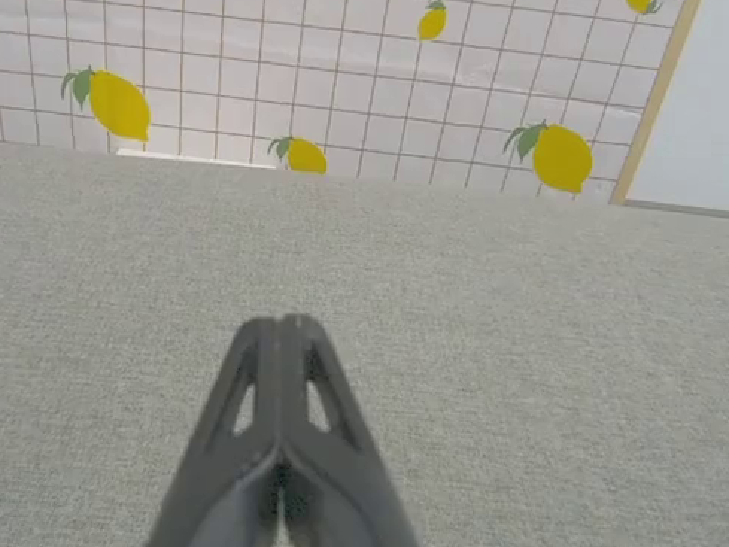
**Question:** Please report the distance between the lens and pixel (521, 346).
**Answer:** 321mm, roughly.

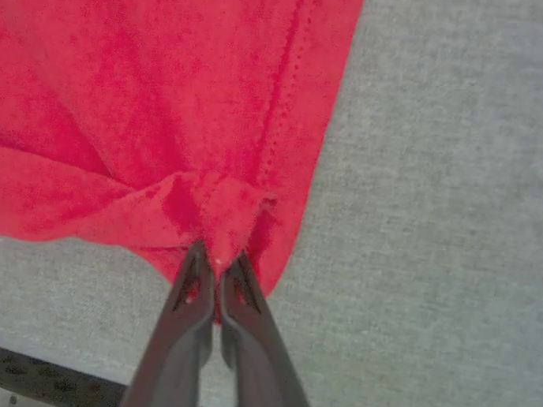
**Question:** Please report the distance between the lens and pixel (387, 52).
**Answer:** 124mm, roughly.

